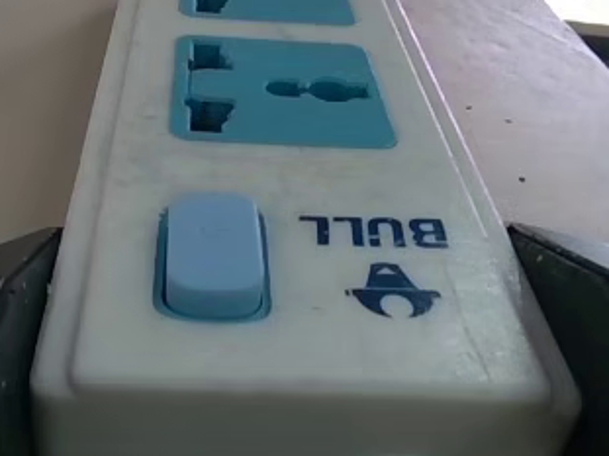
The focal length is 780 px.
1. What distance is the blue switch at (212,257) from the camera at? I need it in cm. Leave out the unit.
9
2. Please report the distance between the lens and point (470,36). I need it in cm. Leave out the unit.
24
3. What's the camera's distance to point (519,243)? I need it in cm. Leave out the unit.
10
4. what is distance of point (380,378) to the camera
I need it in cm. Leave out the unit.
8
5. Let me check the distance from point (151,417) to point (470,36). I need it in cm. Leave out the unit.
19
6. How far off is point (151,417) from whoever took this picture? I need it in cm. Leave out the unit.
8
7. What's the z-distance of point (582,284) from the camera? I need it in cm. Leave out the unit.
9
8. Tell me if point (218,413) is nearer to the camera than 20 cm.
yep
